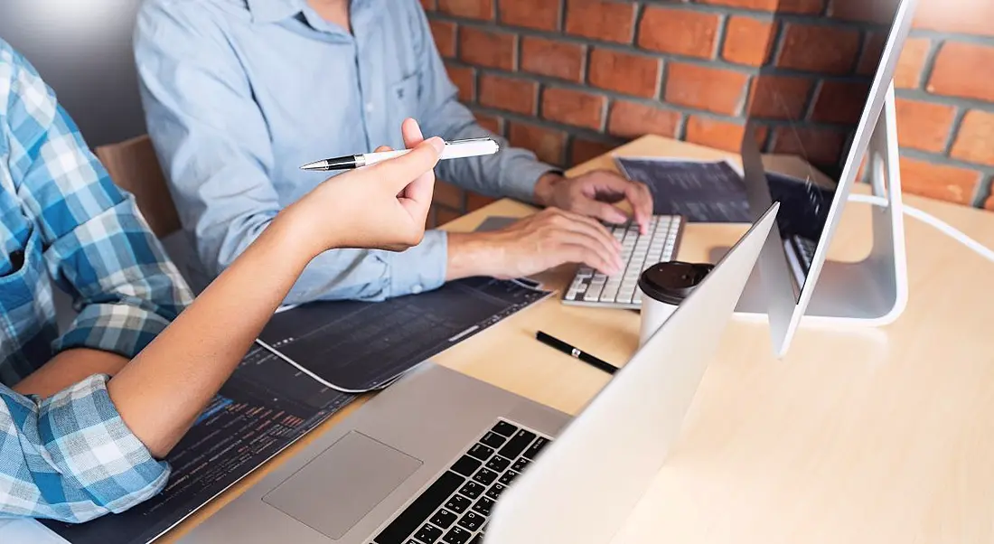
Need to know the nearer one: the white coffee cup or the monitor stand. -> white coffee cup
